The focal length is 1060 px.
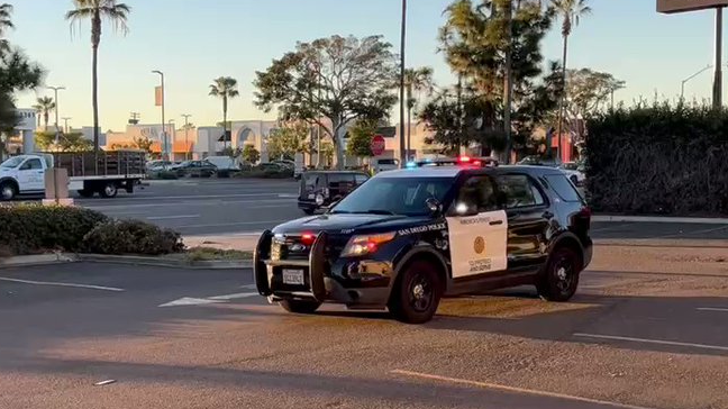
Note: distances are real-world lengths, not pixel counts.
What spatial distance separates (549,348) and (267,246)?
10.8 feet

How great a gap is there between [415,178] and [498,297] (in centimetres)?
223

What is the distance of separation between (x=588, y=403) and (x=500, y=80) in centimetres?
3211

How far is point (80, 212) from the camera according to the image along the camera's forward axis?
19803 millimetres

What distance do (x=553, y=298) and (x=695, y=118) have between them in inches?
786

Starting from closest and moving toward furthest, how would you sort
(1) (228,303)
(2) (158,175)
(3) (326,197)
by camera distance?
1. (1) (228,303)
2. (3) (326,197)
3. (2) (158,175)

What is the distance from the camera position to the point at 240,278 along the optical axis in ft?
52.6

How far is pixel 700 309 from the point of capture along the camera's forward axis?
12.4 m

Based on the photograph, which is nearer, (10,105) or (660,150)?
(10,105)

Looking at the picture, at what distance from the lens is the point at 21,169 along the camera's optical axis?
41.6m

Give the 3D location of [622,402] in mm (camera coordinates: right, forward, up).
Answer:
(1845, 7565, -1414)

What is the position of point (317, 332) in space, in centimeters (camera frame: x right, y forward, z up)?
(-47, 1057, -127)

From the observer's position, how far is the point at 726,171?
30619 mm

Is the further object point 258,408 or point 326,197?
point 326,197

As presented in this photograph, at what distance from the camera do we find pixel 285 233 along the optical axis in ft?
36.7

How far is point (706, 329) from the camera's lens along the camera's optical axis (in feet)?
35.8

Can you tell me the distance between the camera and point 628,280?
51.5 feet

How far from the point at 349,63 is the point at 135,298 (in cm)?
6047

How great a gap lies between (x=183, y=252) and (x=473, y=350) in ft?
33.9

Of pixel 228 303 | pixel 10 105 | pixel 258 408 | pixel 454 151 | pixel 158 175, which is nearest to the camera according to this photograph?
pixel 258 408

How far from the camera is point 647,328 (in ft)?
35.9

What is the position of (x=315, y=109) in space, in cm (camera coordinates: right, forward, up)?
(-333, 7251, 644)

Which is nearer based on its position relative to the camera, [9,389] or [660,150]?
[9,389]
